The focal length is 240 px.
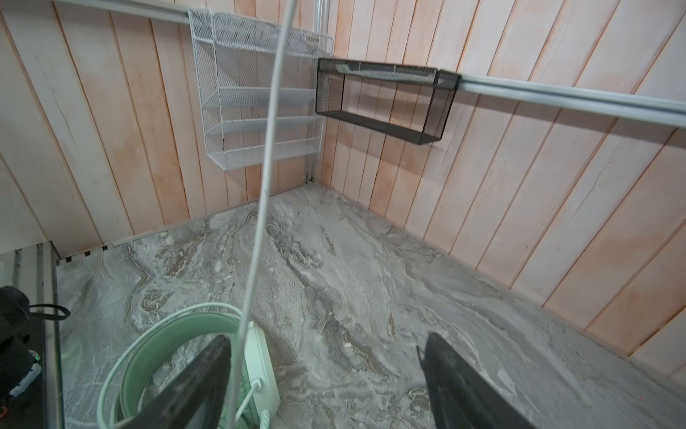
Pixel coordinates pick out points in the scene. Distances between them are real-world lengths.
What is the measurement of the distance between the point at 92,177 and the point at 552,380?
3.130 ft

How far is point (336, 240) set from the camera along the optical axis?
0.629m

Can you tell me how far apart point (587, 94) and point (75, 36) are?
894 millimetres

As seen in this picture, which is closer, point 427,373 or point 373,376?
point 427,373

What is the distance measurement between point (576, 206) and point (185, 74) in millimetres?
882

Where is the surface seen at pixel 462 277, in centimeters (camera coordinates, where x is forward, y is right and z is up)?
(56.2, 31.9, -15.0)

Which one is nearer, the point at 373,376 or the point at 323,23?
the point at 373,376

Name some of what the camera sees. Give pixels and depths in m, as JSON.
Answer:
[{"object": "mint green headphones", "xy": [260, 364], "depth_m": 0.271}]

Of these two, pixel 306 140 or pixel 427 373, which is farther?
pixel 306 140

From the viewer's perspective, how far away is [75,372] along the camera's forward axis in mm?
329

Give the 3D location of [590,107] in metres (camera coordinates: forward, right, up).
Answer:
(0.391, 0.431, 0.155)

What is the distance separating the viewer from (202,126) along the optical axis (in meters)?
0.614

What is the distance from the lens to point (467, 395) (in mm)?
72

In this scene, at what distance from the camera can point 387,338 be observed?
419 millimetres

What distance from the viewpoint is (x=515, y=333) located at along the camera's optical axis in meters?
0.452

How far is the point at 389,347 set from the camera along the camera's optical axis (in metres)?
0.404

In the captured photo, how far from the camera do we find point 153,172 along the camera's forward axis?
2.009 ft

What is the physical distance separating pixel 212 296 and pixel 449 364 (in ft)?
1.518
